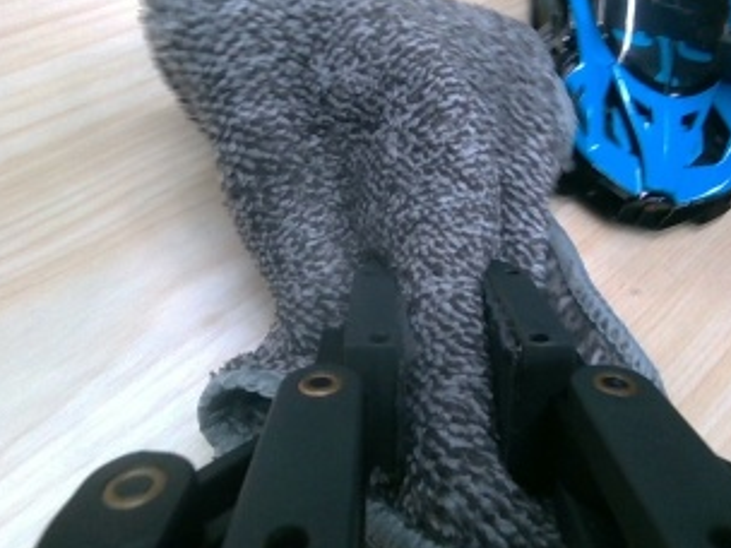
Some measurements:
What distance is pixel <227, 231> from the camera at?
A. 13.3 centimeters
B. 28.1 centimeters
A. 13.3 centimeters
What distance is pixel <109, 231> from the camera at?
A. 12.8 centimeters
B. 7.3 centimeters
A. 12.8 centimeters
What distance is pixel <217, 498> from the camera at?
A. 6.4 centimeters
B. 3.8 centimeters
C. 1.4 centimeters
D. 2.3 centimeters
A. 6.4 centimeters
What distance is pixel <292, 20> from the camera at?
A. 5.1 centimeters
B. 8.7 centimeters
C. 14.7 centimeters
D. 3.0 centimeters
B. 8.7 centimeters
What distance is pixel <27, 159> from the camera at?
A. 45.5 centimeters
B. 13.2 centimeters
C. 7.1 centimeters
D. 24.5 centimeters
B. 13.2 centimeters
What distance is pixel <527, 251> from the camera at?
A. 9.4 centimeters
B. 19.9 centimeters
A. 9.4 centimeters
